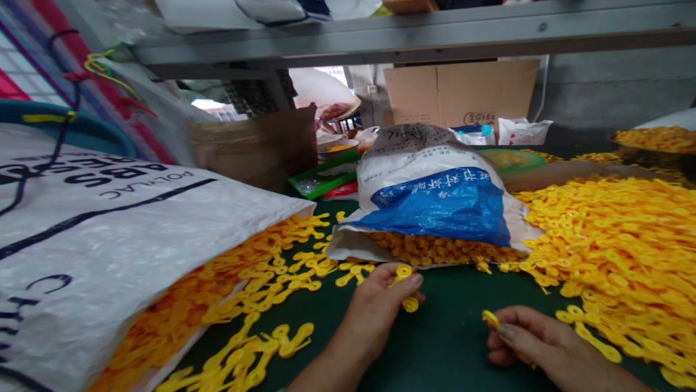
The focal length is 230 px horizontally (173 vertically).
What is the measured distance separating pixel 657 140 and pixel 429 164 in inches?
32.85

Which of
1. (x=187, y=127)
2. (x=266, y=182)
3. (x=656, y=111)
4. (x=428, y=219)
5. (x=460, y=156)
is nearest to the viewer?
(x=428, y=219)

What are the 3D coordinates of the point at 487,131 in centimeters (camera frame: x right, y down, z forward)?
(105.1, -65.3, 152.3)

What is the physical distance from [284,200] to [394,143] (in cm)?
30.4

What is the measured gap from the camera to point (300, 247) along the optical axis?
0.56m

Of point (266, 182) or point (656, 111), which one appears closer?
point (266, 182)

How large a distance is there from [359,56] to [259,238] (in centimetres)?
62.4

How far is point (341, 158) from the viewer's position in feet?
2.74

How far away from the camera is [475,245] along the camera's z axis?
417 mm

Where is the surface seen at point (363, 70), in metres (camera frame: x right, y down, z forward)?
(0.131, -1.602, 2.126)

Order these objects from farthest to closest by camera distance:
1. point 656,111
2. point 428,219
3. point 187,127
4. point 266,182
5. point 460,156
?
point 656,111 → point 266,182 → point 187,127 → point 460,156 → point 428,219

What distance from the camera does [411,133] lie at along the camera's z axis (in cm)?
60.3

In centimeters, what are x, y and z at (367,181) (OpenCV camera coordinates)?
(4.5, -4.3, 53.6)

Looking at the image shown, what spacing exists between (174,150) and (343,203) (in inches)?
15.12

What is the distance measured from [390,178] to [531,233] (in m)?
0.31

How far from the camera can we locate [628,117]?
1.28 meters

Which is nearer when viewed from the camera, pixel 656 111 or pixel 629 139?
pixel 629 139

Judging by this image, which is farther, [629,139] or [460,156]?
[629,139]

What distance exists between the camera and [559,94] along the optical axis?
4.902 feet

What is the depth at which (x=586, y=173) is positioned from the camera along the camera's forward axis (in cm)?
46.9

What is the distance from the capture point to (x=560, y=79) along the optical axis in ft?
4.63

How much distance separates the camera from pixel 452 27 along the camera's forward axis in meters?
0.24

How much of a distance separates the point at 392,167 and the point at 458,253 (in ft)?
0.90
